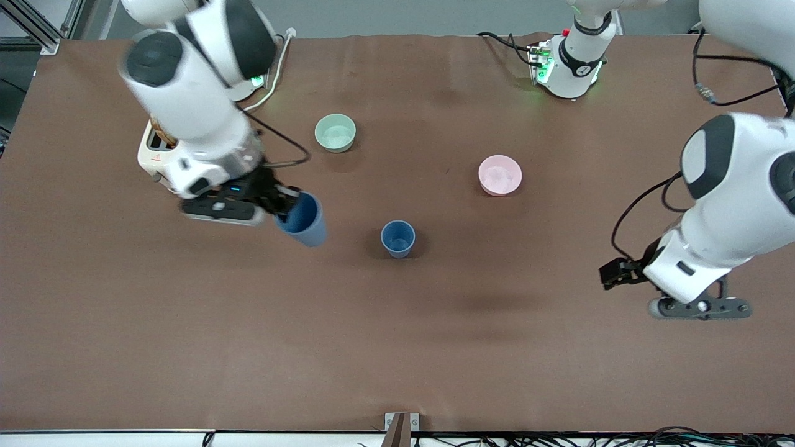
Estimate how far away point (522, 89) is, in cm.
130.1
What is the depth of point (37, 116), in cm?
129.0
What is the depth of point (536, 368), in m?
1.000
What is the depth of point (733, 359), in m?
0.997
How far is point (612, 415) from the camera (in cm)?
96.2
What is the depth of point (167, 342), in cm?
104.4
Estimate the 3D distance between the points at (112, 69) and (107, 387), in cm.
99.3
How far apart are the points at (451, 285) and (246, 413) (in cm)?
59.0
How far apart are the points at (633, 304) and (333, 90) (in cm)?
106.1
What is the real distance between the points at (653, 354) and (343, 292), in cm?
78.7
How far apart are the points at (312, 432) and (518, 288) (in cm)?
61.9
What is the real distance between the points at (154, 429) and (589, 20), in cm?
145.7
